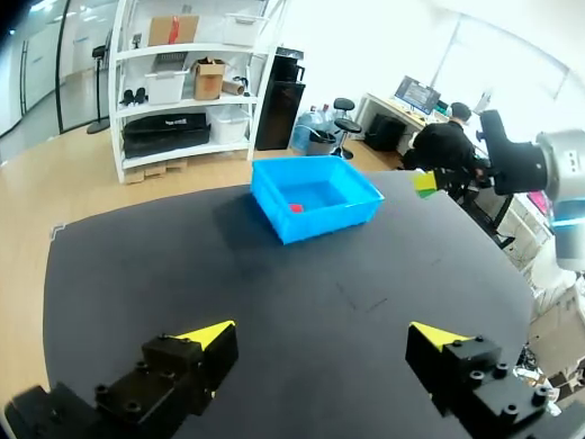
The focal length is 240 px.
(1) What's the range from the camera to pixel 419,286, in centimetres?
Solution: Roughly 39.4 cm
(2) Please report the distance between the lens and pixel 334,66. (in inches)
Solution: Roughly 84.5 in
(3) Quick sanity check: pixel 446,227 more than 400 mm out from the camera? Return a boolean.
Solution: True
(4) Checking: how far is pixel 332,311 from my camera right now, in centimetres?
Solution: Roughly 32.4 cm
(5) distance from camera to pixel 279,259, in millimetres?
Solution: Roughly 380 mm
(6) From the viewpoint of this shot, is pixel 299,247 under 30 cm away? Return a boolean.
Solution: False
